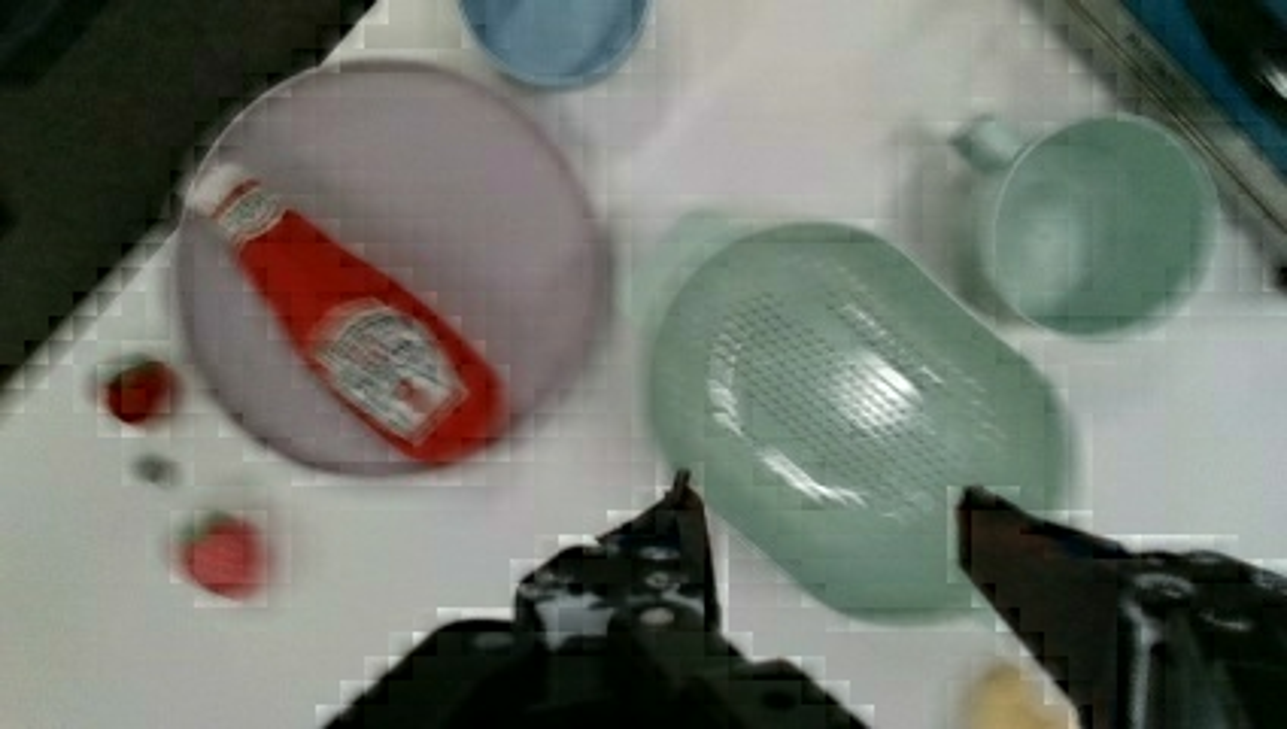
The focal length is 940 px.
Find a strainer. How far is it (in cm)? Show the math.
Pixel: (848, 396)
Edges: (744, 537), (953, 299)
Apparent size = √((953 - 744)² + (537 - 299)²) = 317 px
Physical size ≈ 17.9 cm
Distance = focal length × physical size / apparent size = 940 × 17.9 / 317 = 53.1 cm
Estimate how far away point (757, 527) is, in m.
0.54
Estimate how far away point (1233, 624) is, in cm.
11.0
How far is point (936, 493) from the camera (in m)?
0.54
